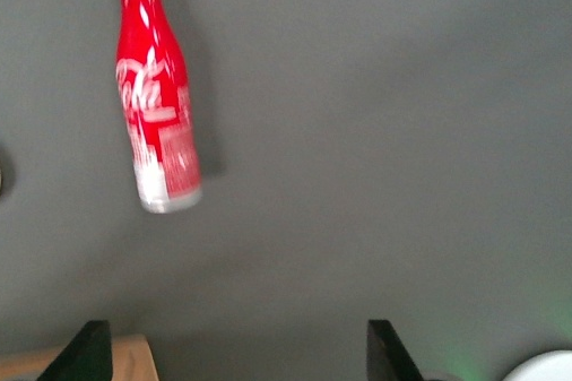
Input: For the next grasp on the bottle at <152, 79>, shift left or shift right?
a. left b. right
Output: a
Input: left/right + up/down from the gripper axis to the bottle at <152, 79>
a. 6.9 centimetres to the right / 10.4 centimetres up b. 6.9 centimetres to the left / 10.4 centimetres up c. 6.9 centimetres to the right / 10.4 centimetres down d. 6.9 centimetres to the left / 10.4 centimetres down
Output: b
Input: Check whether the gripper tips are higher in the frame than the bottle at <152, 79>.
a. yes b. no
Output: b
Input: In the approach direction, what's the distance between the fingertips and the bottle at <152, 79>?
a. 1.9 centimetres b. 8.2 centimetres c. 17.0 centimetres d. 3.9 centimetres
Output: c
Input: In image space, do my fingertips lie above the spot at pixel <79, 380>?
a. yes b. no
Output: a
